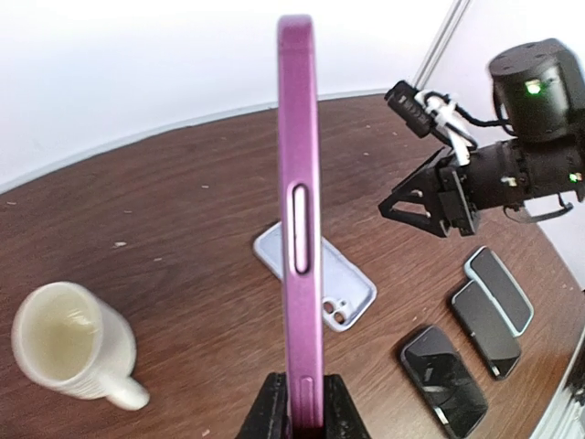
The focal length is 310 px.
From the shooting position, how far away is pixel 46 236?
0.309 metres

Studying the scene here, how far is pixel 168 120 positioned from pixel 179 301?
0.312 meters

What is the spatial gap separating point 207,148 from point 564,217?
2.455ft

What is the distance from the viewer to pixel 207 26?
1.207ft

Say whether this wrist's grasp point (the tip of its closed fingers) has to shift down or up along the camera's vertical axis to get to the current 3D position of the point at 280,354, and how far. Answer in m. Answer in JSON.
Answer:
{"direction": "down", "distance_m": 0.081}

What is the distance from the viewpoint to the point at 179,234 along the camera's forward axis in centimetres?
36.0

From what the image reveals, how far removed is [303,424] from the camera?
0.213ft

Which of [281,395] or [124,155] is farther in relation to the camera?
[124,155]

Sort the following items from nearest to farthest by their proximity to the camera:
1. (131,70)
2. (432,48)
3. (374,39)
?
1. (131,70)
2. (374,39)
3. (432,48)

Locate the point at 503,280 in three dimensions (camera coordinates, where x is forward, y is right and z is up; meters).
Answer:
(0.420, 0.329, -0.083)

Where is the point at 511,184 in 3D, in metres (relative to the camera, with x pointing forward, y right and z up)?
(0.210, 0.173, 0.037)

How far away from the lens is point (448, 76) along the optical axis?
68.4 cm

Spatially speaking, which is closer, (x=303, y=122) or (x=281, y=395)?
(x=303, y=122)

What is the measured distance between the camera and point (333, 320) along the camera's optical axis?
1.118 ft

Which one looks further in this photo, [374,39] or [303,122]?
[374,39]

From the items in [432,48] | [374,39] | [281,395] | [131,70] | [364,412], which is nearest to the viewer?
[281,395]

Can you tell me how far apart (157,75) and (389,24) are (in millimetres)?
474

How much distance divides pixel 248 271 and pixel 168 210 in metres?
0.133

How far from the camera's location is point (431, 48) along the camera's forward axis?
2.160 ft

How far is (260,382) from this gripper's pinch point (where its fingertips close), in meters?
0.228

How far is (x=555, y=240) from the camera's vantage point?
0.536 metres

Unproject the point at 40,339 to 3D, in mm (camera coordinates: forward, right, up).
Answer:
(210, -250, -106)

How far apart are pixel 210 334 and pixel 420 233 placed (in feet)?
1.093

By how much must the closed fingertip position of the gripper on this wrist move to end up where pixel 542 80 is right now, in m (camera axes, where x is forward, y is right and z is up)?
(0.048, 0.156, 0.150)

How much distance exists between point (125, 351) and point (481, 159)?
0.369 m

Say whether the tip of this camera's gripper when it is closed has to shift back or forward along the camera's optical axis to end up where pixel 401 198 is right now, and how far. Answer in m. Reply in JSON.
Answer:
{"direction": "forward", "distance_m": 0.187}

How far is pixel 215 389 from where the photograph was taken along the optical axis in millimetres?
275
